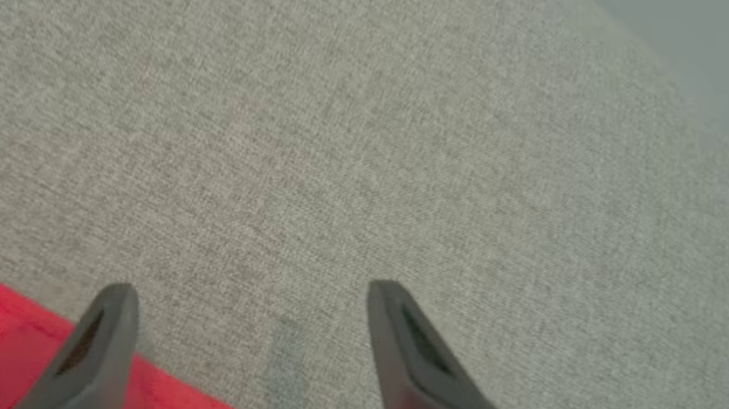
**Answer this for the image: the point at (x=426, y=304) closer to the camera than the point at (x=184, y=156)?**
Nope

**How far is the point at (x=268, y=194) from the point at (x=12, y=1)? A rough figure will do. Don't use digits.**
Three inches

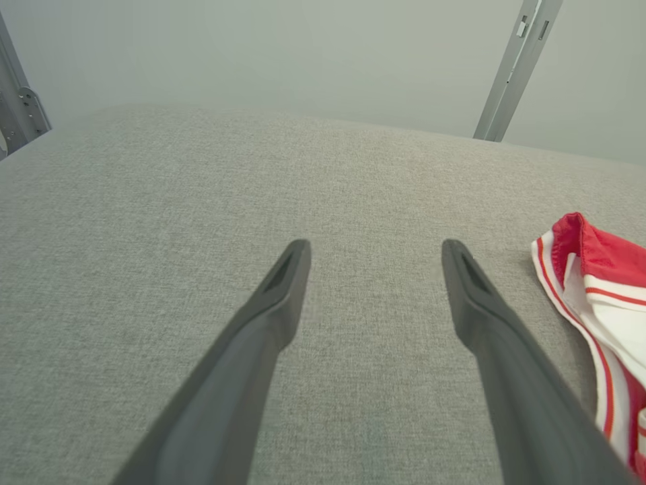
**Answer this for the image: the point at (x=505, y=82) closer to the camera than the point at (x=388, y=343)?**
Nope

**How far is the point at (x=405, y=168) from the point at (x=138, y=93)? A rough figure will do. Don't use digits.**
Twenty-six inches

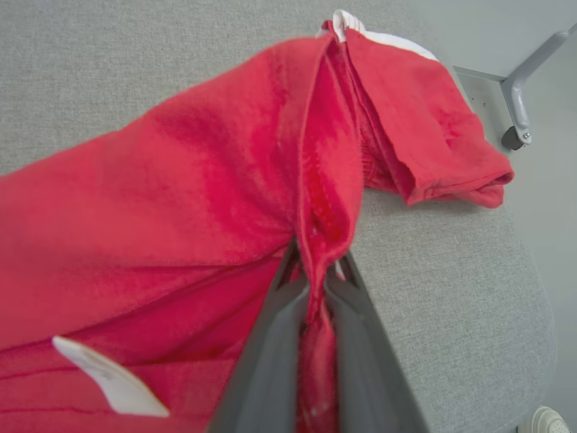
**Answer this for the image: the point at (x=433, y=74) closer to the camera than the point at (x=474, y=406)?**
Nope

**How far is the point at (x=474, y=406) from the point at (x=15, y=14)? A rough figure will do. Don't use digits.**
Seventeen inches

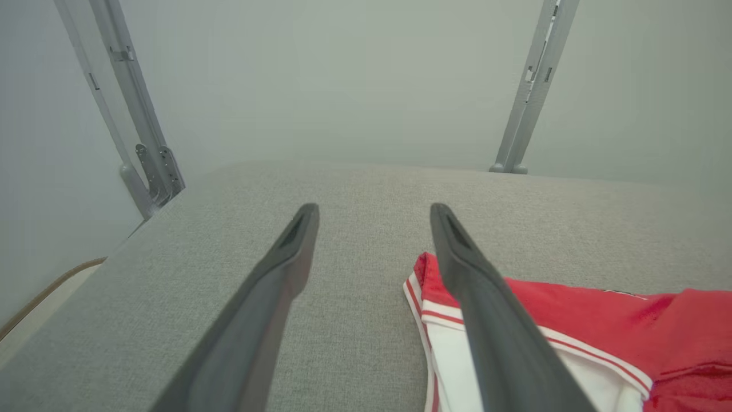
**Answer this for the image: the point at (x=205, y=264) closer to the camera than the point at (x=257, y=340)?**
Nope

**How far is the point at (x=521, y=61) from the point at (x=250, y=119)? A rough figure will do. Don't use digits.**
Twenty-seven inches

